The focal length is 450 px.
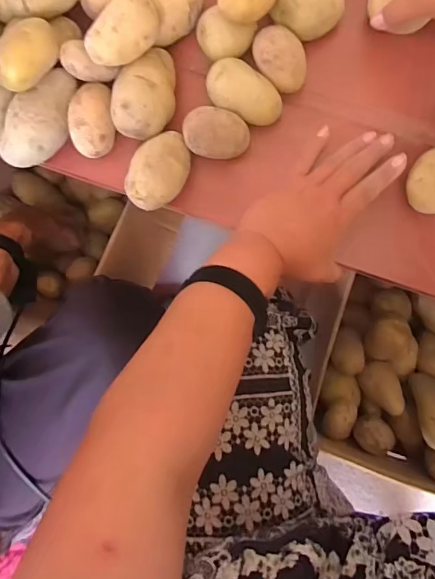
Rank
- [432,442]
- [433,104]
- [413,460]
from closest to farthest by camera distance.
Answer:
1. [433,104]
2. [432,442]
3. [413,460]

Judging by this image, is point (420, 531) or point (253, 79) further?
point (253, 79)

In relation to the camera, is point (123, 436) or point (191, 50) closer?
point (123, 436)

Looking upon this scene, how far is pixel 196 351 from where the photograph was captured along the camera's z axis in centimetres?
31.7

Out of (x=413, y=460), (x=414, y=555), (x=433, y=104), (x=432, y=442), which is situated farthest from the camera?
(x=413, y=460)

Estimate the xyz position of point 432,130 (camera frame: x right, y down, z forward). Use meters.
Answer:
(0.223, -0.165, 0.428)

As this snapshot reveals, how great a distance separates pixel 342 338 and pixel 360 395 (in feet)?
0.276

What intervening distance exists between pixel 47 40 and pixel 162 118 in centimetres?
12.3

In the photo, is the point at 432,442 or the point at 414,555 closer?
the point at 414,555

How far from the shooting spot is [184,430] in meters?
0.288

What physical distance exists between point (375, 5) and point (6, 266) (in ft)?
1.658

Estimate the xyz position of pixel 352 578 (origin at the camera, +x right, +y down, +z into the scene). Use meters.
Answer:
(0.079, 0.166, 0.267)

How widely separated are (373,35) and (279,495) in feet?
1.575

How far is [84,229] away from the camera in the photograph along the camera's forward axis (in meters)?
0.818

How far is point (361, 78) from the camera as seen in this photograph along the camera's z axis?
1.511 feet

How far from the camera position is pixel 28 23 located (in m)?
0.396

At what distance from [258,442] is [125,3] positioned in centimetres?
42.6

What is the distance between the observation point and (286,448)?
0.460 m

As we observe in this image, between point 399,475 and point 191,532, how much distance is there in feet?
1.009

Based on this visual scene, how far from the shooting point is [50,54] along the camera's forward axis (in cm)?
41.7

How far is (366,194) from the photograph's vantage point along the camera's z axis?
0.398 m

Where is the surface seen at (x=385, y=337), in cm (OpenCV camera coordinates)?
(23.3, 6.6, 60.4)

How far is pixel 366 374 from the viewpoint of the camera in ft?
2.076
